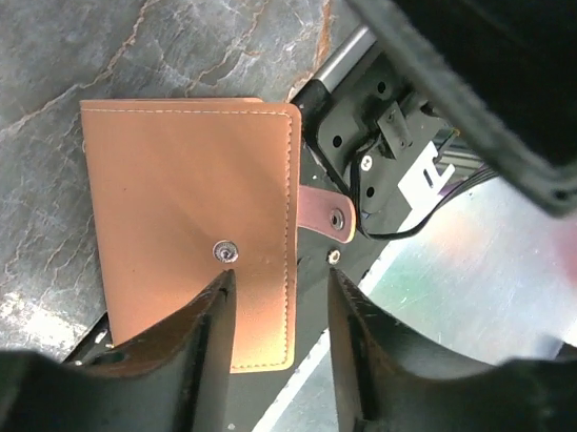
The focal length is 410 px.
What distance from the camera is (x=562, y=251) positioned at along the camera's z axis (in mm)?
445

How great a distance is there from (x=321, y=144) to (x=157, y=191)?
3.76 inches

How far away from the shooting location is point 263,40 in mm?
186

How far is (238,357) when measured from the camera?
0.525 feet

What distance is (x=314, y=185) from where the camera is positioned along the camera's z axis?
8.69 inches

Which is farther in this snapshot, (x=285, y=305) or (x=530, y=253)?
(x=530, y=253)

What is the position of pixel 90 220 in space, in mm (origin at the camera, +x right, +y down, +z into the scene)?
(-78, 2, 160)

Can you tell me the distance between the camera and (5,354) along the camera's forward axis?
0.115ft

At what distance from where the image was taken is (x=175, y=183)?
0.14 m

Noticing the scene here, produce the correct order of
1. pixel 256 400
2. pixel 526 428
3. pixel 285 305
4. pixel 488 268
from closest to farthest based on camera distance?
pixel 526 428 → pixel 285 305 → pixel 256 400 → pixel 488 268

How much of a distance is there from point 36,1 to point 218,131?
2.89 inches

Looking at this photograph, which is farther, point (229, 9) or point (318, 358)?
point (318, 358)

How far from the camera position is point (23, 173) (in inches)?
5.65

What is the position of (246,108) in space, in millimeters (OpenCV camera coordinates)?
(-13, -34, 133)

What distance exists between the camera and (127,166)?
139 mm

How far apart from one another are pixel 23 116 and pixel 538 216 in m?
0.41

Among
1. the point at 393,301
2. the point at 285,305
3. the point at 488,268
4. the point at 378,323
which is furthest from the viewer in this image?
the point at 488,268

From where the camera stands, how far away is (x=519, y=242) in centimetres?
37.9

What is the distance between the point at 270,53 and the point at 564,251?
1.384ft

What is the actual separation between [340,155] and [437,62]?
179mm

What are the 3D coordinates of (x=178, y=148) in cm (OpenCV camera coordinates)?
(-3.6, -2.2, 13.6)

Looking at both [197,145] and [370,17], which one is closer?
[370,17]

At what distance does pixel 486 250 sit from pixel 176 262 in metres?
0.29
